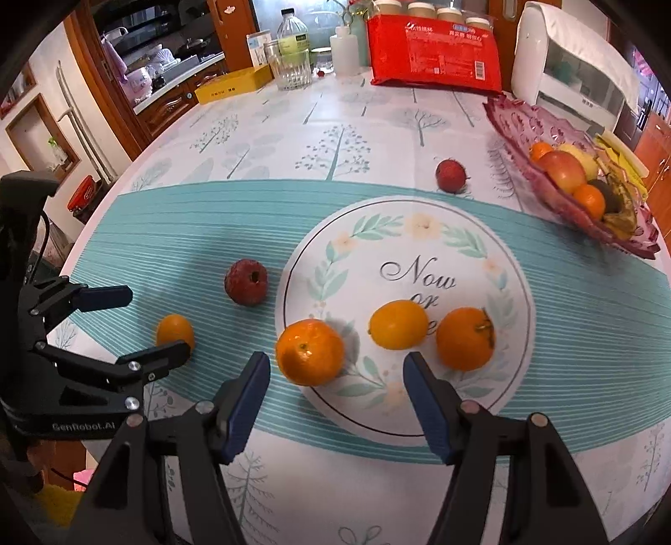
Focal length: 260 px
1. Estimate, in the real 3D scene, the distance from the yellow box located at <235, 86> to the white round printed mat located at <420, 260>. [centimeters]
60.0 cm.
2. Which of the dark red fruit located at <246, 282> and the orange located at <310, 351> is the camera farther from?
The dark red fruit.
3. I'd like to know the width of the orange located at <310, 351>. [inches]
1.6 in.
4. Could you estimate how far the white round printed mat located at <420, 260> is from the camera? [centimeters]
19.3 cm.
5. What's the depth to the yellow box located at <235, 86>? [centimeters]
43.2 cm.
